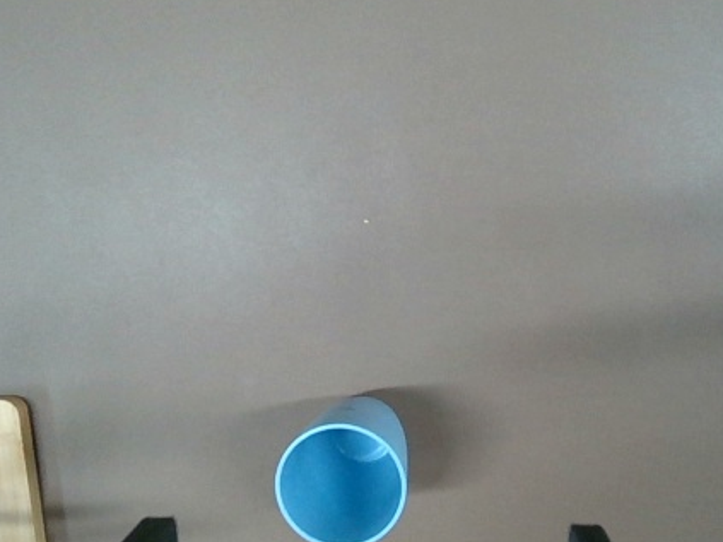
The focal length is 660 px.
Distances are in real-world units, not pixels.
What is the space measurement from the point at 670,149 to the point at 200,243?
1.108ft

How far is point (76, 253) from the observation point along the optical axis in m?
0.51

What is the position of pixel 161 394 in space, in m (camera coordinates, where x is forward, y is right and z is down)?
(0.510, -0.151, 0.094)

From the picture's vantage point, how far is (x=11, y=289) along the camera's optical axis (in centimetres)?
51.8

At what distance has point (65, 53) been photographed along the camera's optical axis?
494 mm

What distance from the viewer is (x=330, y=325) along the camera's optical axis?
0.49 m

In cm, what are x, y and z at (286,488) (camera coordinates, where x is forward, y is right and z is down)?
(40.2, -4.6, 13.3)

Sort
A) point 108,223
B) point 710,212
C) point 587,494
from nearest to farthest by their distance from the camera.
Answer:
point 710,212 → point 587,494 → point 108,223

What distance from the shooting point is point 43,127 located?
0.50m

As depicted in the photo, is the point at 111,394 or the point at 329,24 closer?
the point at 329,24

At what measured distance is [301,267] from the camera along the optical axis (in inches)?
19.10

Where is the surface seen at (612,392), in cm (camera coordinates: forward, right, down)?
(46.2, 18.2, 8.8)

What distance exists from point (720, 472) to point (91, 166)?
1.672 feet

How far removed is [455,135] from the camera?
461mm

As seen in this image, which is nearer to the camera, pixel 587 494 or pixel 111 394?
pixel 587 494

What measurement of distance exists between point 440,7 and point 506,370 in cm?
25.5

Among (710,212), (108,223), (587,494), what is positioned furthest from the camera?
(108,223)

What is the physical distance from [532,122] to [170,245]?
27.3 cm

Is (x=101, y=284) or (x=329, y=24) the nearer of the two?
(x=329, y=24)

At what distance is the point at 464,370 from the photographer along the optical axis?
0.48 m

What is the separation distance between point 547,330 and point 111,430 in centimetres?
33.9

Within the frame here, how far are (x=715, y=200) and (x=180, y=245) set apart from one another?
380 millimetres

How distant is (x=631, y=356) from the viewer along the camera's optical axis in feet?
1.50
